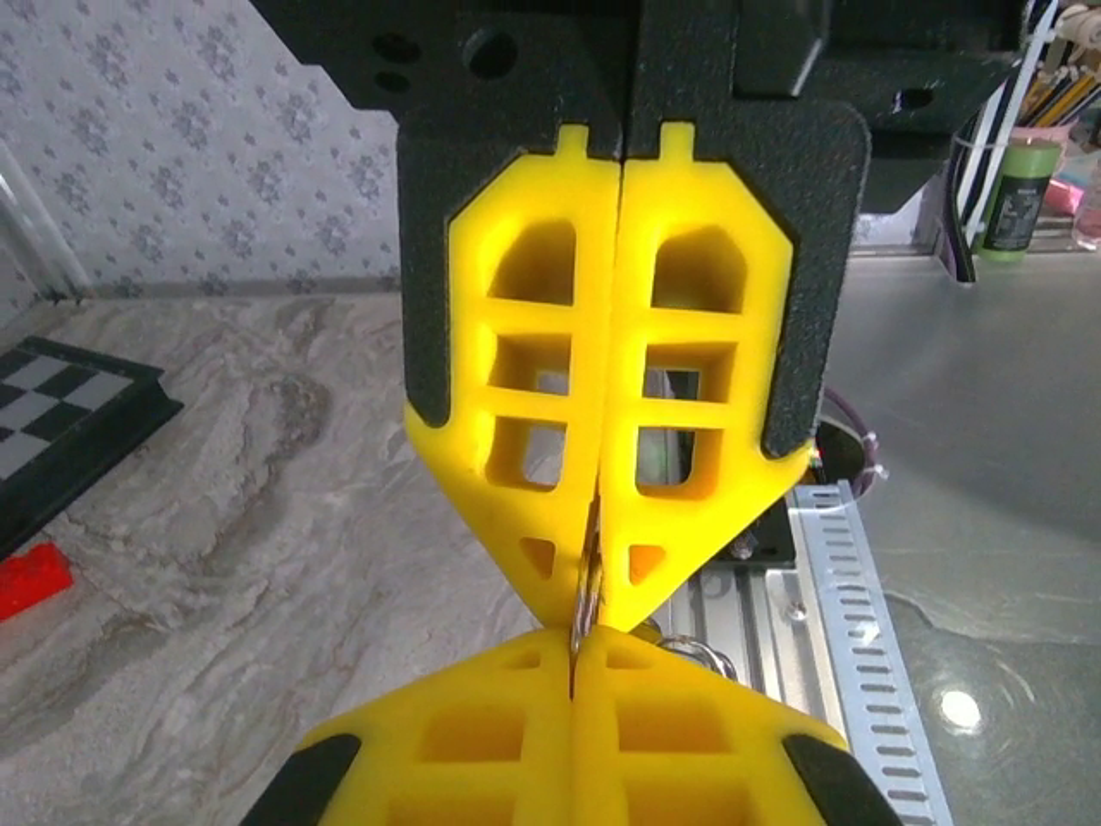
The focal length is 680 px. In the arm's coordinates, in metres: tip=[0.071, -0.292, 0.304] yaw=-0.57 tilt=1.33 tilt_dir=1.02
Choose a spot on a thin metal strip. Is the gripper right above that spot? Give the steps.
Thin metal strip: pixel (885, 730)
Where the gripper would land: (568, 668)
Error right in the picture ≈ 0.142 m
Error up in the picture ≈ 0.119 m (as if seen from straight overhead; perspective puts the point's pixel below the landing spot)
Picture right, in the arm's axes = (cos(yaw), sin(yaw)) = (cos(-0.57), sin(-0.57)) = (0.842, -0.540)
Picture up, in the arm's axes = (-sin(yaw), cos(yaw)) = (0.540, 0.842)
Move = error right × picture right + error up × picture up = 0.142 × (0.842, -0.540) + 0.119 × (0.540, 0.842) = (0.184, 0.024) m
Goal = tip + move = (0.071, -0.292) + (0.184, 0.024) = (0.255, -0.268) m
Length of the move = √(0.184² + 0.024²) = 0.186 m
Lined up (within 0.02 m)? 0.186 ≥ 0.02, so no
